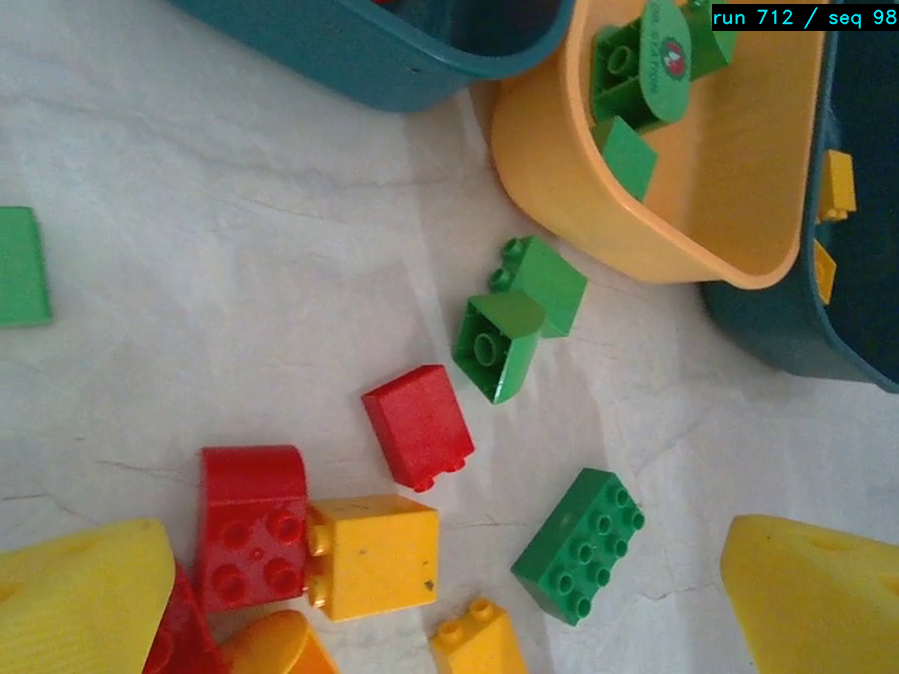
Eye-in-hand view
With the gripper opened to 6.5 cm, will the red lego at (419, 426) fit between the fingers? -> yep
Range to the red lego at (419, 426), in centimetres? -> 20.9 cm
